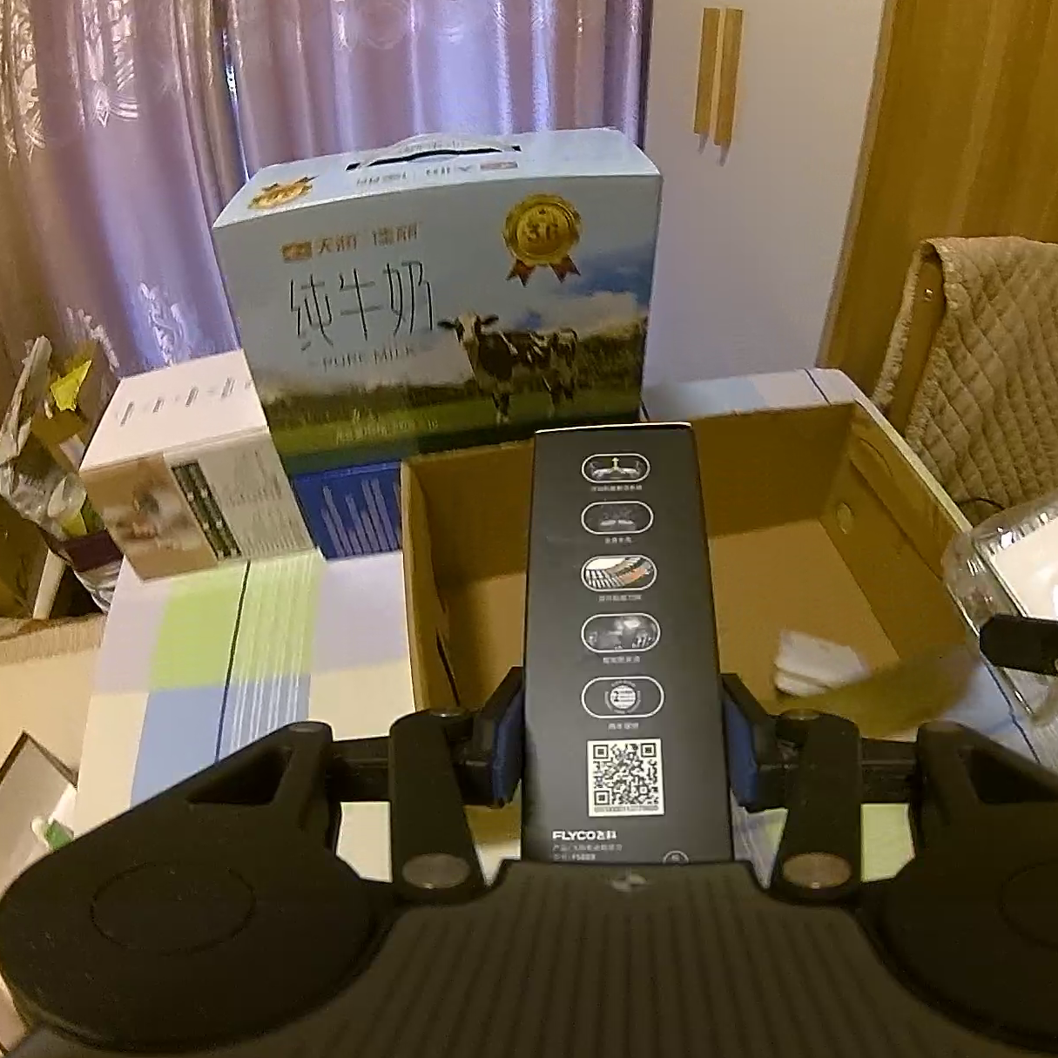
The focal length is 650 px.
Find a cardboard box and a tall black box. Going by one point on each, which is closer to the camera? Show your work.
Cardboard box: pixel (425, 292), depth ≈ 36.7 cm
Tall black box: pixel (623, 700), depth ≈ 13.0 cm
Comparison: 13.0 < 36.7
Answer: tall black box
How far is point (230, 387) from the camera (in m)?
0.442
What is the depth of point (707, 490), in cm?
48.9
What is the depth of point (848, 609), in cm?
49.4
